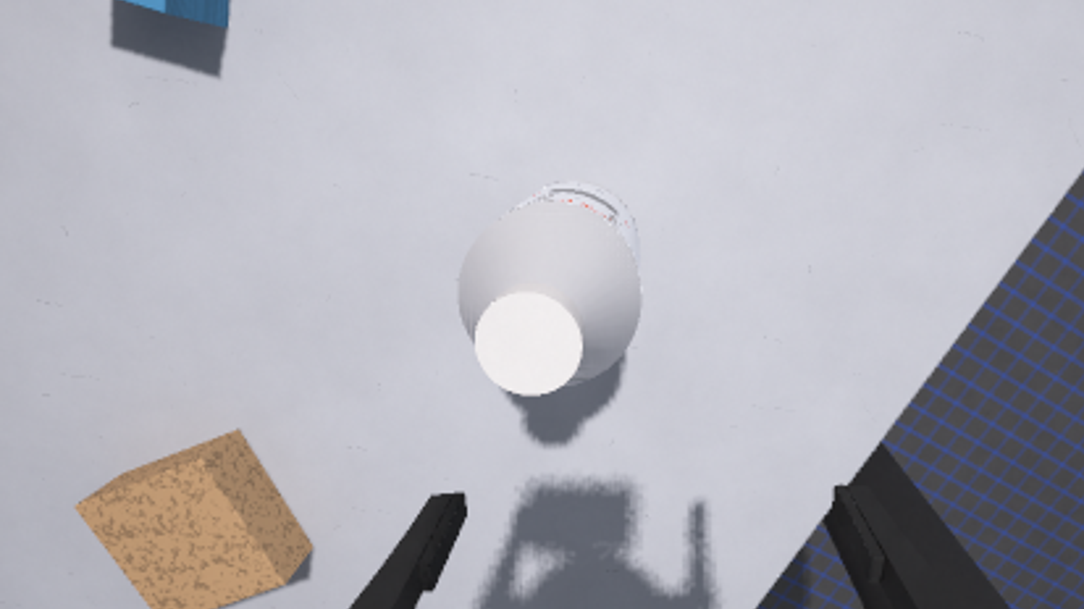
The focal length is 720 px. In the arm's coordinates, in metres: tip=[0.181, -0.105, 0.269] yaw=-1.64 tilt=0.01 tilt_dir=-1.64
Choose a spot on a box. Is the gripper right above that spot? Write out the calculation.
Box: at (198, 528)
Spot straight below the gripper: (640, 285)
Offset right in the image ≈ -0.237 m
Offset up in the image ≈ -0.115 m
Image right, in the arm's axes = (cos(yaw), sin(yaw)) = (cos(-1.64), sin(-1.64)) = (-0.069, -0.998)
Image up, in the arm's axes = (-sin(yaw), cos(yaw)) = (0.998, -0.069)
Move = offset right × image right + offset up × image up = -0.237 × (-0.069, -0.998) + (-0.115) × (0.998, -0.069) = (-0.098, 0.244) m
New position = tip + move = (0.181, -0.105) + (-0.098, 0.244) = (0.083, 0.139) m
Length of the move = √((-0.098)² + 0.244²) = 0.263 m
Lined up (within 0.02 m)? 0.263 ≥ 0.02, so no
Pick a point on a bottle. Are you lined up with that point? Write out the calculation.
Bottle: at (539, 316)
Spot straight below the gripper: (640, 285)
Offset right in the image ≈ -0.029 m
Offset up in the image ≈ 0.030 m, ignoring height (the point only appears below the landing spot because of the viewpoint)
Image right, in the arm's axes = (cos(yaw), sin(yaw)) = (cos(-1.64), sin(-1.64)) = (-0.069, -0.998)
Image up, in the arm's axes = (-sin(yaw), cos(yaw)) = (0.998, -0.069)
Move = offset right × image right + offset up × image up = -0.029 × (-0.069, -0.998) + 0.030 × (0.998, -0.069) = (0.032, 0.027) m
New position = tip + move = (0.181, -0.105) + (0.032, 0.027) = (0.213, -0.078) m
Length of the move = √(0.032² + 0.027²) = 0.042 m
Lined up (within 0.02 m)? 0.042 ≥ 0.02, so no
